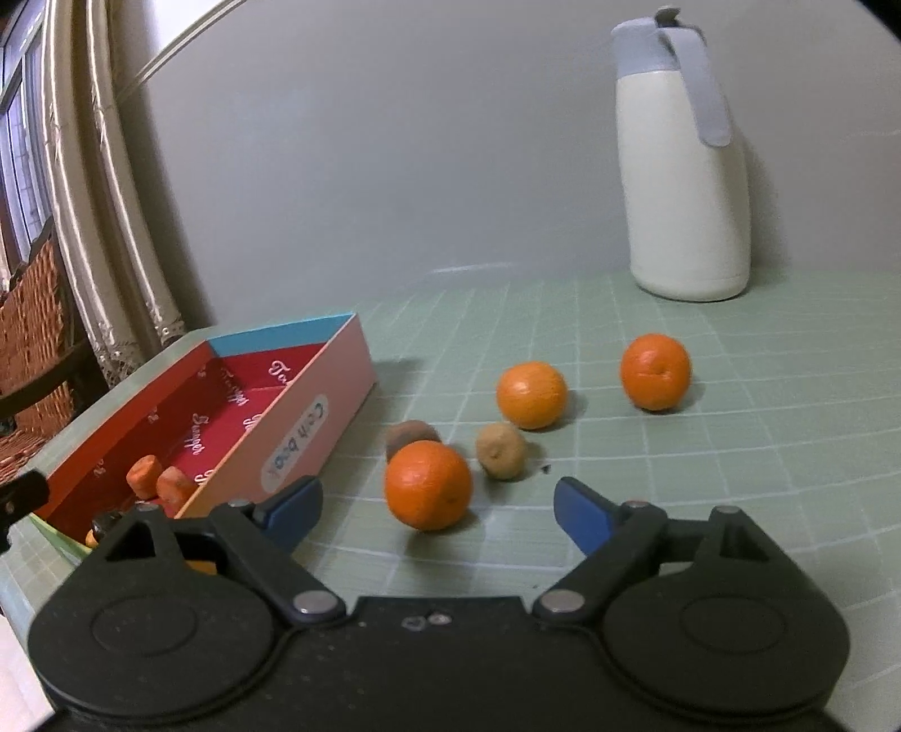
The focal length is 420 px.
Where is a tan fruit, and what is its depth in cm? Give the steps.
Position in the image: (500, 450)
Edge pixels: (498, 480), (505, 422)
Size in pixels = sqrt((505 - 498)^2 + (480 - 422)^2) = 58 px
Physical size ≈ 2.8 cm
Depth = focal length * physical size / size in pixels = 420 * 2.8 / 58 = 20.3 cm
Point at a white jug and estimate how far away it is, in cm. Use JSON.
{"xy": [683, 168], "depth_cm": 26.5}
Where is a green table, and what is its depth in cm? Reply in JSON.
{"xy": [703, 450], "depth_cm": 18.1}
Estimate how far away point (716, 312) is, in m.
0.301
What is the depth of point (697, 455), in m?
0.180
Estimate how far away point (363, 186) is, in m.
0.499
